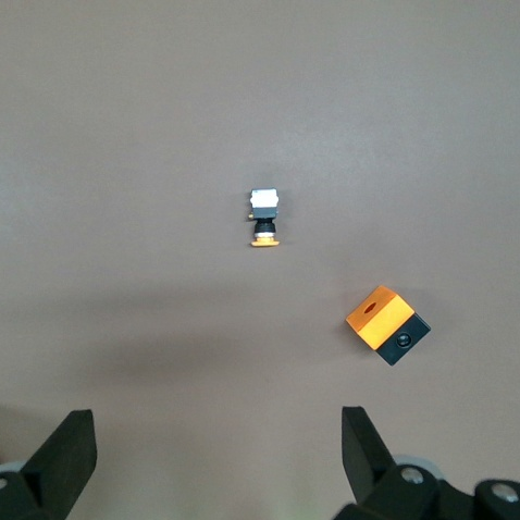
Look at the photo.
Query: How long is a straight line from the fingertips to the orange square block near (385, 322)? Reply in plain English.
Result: The fingertips are 41.9 cm from the orange square block near (385, 322).
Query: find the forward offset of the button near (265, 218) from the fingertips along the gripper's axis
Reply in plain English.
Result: Something like 42.2 cm.
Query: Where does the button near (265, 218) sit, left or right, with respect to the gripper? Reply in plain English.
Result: Hmm, right.
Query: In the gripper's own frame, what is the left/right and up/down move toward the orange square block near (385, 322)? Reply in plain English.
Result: The in-plane displacement from the gripper axis to the orange square block near (385, 322) amounts to 19.2 cm right and 6.0 cm down.
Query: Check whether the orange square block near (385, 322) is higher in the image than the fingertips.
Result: Yes.
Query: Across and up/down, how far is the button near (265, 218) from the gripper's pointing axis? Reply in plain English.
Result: The sideways and vertical offset from the gripper's axis to the button near (265, 218) is 4.1 cm right and 7.2 cm up.
